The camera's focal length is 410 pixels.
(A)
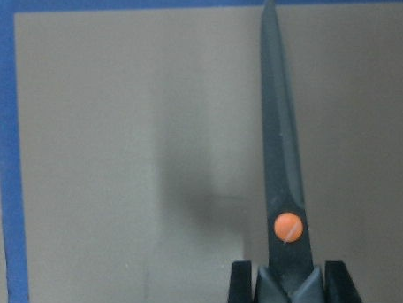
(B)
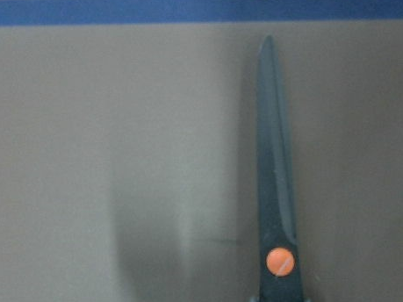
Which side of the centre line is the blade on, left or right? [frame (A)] Right.
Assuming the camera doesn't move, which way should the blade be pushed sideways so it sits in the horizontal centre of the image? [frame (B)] Left.
